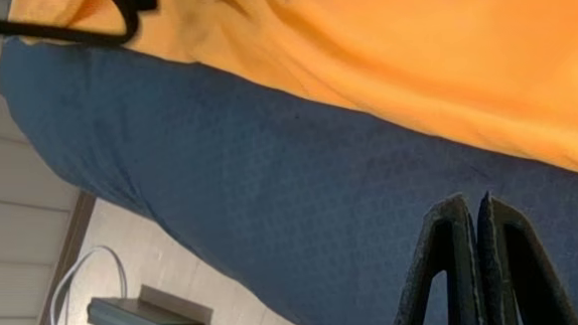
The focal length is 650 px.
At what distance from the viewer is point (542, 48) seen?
0.261m

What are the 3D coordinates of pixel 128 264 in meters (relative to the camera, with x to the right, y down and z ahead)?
(-0.332, 0.217, 1.430)

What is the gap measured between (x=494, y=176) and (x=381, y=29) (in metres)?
0.096

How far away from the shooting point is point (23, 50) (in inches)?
22.64

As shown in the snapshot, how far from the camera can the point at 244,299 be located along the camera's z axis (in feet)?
3.855

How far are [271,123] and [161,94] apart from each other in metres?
0.100

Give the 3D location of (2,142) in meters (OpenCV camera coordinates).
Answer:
(-0.539, -0.032, 1.378)

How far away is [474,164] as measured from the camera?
0.926ft

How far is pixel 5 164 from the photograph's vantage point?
4.574 feet

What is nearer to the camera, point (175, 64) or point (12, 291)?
point (175, 64)

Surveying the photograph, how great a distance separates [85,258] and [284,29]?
4.258ft

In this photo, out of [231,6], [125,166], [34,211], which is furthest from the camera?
[34,211]

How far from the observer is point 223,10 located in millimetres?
401

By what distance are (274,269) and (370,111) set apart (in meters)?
0.119

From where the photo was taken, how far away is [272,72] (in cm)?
36.6

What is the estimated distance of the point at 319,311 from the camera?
0.364m

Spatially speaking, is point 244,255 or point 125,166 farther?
point 125,166

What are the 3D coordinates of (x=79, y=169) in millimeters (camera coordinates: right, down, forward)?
(-167, 8, 568)

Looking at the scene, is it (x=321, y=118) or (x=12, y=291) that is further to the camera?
(x=12, y=291)

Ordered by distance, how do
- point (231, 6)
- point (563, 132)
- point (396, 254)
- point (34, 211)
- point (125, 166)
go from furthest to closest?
point (34, 211)
point (125, 166)
point (231, 6)
point (396, 254)
point (563, 132)

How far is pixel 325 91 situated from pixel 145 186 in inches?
7.45

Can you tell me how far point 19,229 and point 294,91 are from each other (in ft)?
4.087

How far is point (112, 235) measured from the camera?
4.883ft
